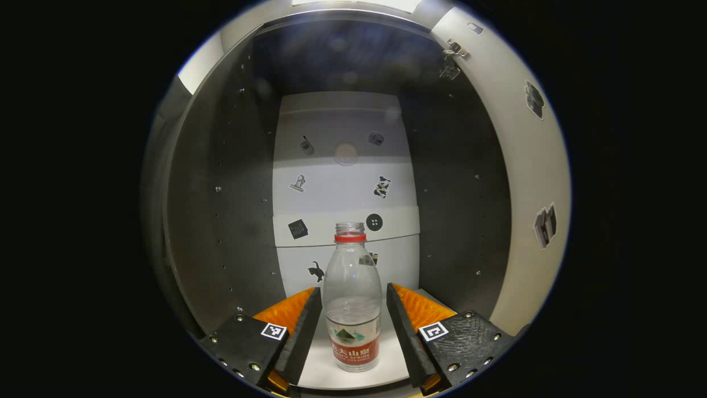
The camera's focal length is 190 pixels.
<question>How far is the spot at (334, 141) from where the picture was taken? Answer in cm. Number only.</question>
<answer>41.1</answer>
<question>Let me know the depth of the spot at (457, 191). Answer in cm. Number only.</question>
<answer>26.5</answer>
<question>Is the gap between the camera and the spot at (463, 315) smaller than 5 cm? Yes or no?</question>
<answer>no</answer>
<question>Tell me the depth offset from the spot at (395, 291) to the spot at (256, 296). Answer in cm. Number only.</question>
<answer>7.3</answer>
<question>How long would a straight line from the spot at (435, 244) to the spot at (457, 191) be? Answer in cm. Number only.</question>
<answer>14.1</answer>
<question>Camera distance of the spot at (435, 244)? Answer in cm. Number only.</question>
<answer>33.6</answer>
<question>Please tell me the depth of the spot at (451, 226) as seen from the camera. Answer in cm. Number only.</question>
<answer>28.1</answer>
